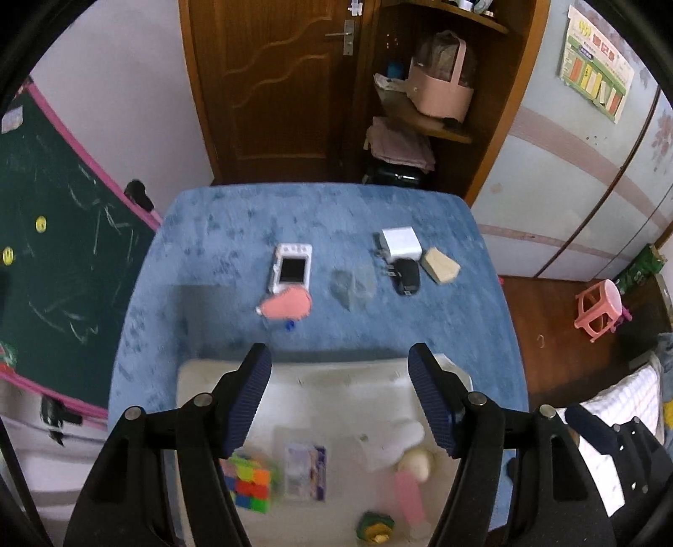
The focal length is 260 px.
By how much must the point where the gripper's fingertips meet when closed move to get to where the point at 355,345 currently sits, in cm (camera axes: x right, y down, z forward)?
(2.5, 5.2, 21.1)

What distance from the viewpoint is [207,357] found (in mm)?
316

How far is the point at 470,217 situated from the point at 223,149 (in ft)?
4.544

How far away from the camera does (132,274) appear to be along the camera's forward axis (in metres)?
0.478

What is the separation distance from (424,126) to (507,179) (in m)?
0.353

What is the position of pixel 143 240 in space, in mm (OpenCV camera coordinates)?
(-494, -103, 519)

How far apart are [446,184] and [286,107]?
34.36 inches

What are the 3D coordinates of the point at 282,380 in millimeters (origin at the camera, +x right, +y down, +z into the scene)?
(-66, 119, 289)

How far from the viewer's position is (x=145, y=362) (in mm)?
299

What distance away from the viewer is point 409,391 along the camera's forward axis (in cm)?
30.8

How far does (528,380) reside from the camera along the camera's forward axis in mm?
946

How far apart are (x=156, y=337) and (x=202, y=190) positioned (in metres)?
0.335

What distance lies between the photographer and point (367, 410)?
295 mm

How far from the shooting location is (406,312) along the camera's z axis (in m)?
0.371

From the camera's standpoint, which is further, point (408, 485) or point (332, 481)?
point (332, 481)

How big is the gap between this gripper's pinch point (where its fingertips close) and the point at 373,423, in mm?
216

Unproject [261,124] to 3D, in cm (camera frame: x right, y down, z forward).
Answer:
(-40.6, -83.7, 116.0)

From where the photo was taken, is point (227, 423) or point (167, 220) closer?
point (227, 423)

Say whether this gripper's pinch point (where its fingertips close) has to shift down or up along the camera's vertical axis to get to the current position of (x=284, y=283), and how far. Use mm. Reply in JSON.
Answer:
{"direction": "up", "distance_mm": 31}

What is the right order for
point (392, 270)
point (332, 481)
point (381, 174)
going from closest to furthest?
point (332, 481) < point (392, 270) < point (381, 174)

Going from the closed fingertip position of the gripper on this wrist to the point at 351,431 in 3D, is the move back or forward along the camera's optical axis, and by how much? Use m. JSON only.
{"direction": "forward", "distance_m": 0.150}

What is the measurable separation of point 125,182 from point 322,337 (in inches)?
36.94

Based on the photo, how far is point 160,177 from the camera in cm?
89.2

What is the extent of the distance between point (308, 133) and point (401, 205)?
101.2 centimetres

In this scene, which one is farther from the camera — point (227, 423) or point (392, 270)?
point (392, 270)

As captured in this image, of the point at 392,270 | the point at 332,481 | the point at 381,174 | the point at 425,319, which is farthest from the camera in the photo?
the point at 381,174

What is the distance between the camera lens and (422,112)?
70.3 centimetres
